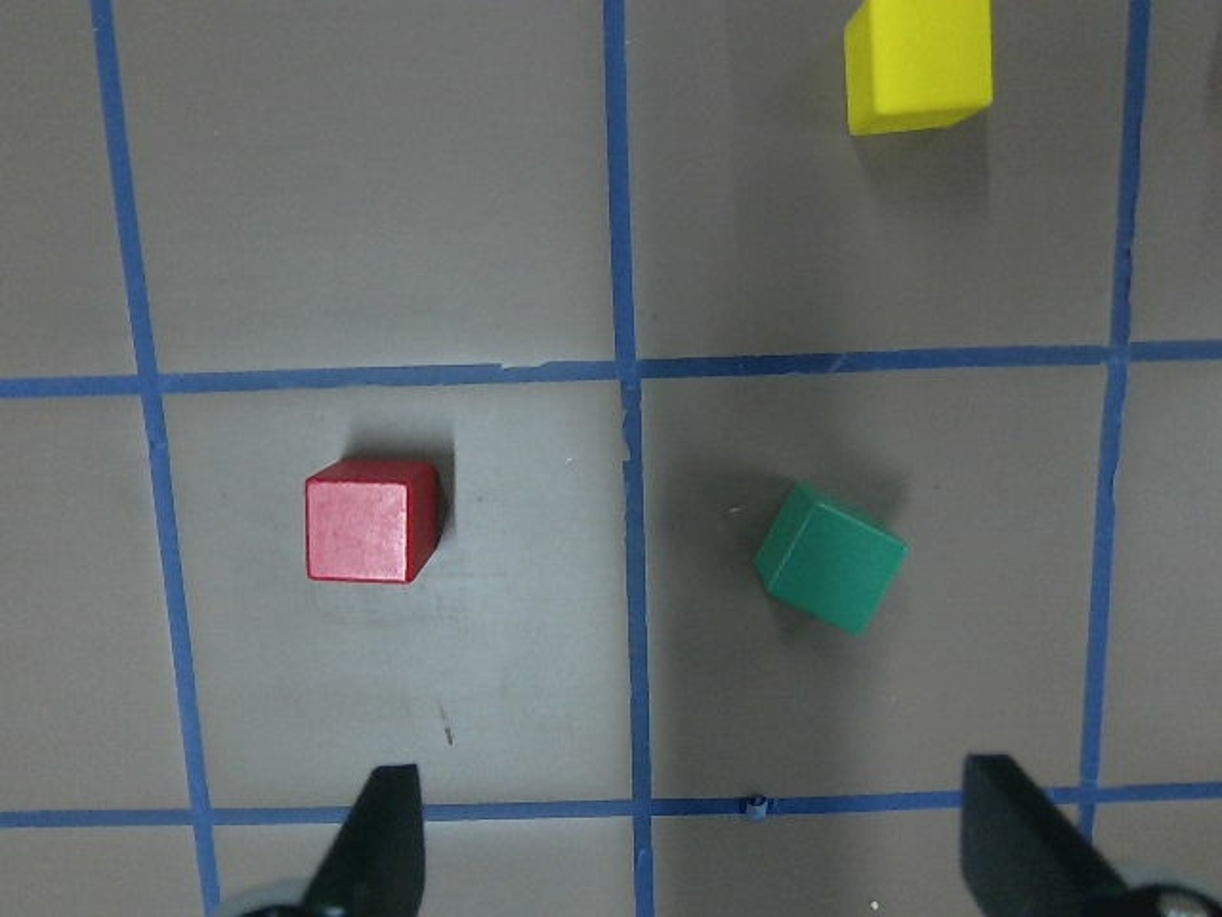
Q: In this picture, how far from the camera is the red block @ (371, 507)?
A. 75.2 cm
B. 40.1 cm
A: B
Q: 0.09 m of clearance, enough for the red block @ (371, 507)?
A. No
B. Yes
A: B
